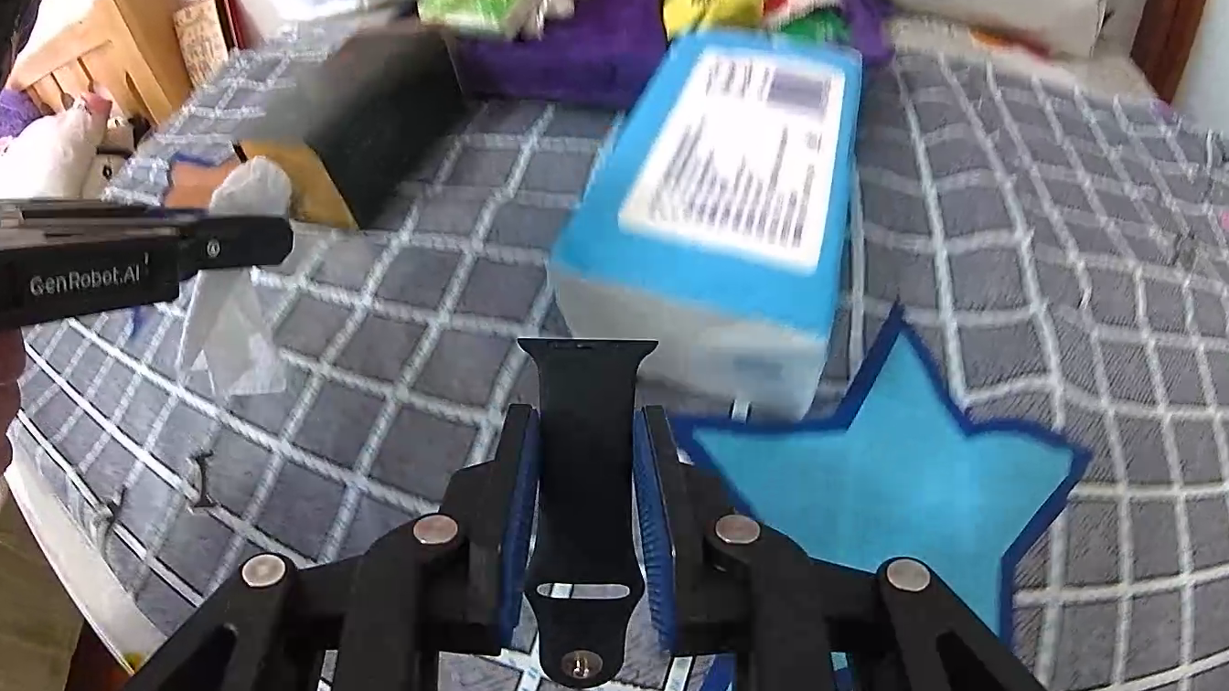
The true width of the blue tissue pack located at x=703, y=240 is 87 millimeters.
